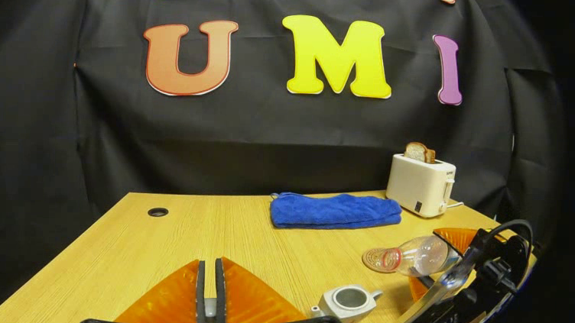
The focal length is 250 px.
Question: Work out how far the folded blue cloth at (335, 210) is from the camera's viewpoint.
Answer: About 57.6 centimetres

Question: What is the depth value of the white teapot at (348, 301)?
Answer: About 24.8 centimetres

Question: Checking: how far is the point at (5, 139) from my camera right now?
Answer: About 29.2 centimetres

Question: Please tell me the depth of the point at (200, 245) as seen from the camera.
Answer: About 40.8 centimetres

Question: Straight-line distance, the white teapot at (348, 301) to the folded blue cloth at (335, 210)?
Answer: About 33.4 centimetres

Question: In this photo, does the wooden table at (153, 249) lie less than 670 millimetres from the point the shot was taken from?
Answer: Yes

